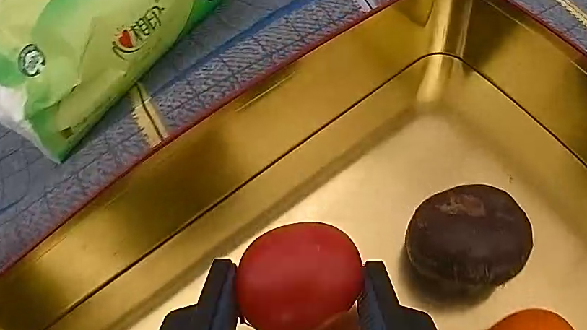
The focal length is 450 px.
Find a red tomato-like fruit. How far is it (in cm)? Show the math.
Position in the image: (299, 274)
Opposite edges: (242, 314), (352, 241)
Size in the image = √((352 − 242)² + (314 − 241)²) = 132 px
Actual size ≈ 3.4 cm
Depth = focal length × actual size / size in the image = 450 × 3.4 / 132 = 11.6 cm
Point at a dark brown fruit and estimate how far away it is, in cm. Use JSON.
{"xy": [468, 239], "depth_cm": 12.4}
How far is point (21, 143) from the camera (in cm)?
21.1
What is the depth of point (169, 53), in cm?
22.1
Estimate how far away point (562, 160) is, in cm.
16.0
